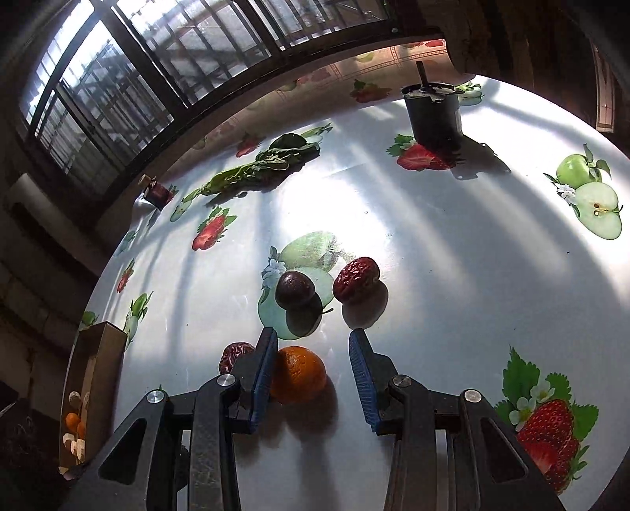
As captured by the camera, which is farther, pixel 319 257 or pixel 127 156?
pixel 127 156

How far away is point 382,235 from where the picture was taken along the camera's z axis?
0.550 feet

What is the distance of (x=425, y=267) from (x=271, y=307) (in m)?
0.110

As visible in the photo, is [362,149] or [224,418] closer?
[224,418]

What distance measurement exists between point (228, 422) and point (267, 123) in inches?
20.69

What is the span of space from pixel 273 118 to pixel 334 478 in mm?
553

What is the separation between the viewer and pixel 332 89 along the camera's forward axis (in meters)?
0.375

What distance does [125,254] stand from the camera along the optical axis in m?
0.466

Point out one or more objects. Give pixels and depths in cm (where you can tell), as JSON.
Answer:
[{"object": "cardboard box", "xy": [98, 369]}, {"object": "black pot", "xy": [432, 113], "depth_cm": 17.2}, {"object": "dark plum", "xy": [295, 289], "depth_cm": 15.1}, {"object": "small jar", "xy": [158, 193], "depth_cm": 51.0}, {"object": "red date", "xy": [356, 279], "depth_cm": 13.6}]

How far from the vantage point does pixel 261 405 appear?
2.98 inches

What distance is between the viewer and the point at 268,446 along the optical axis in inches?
4.46

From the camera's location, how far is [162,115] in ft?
3.248

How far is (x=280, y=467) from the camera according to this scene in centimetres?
10.3

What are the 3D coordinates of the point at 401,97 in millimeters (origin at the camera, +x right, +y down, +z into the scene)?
(155, -299, 314)

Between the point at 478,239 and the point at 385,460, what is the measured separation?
0.466ft

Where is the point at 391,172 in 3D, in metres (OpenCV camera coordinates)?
(0.075, -0.093, 0.204)

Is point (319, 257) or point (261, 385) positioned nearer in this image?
point (261, 385)

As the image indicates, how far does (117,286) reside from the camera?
38.6 centimetres
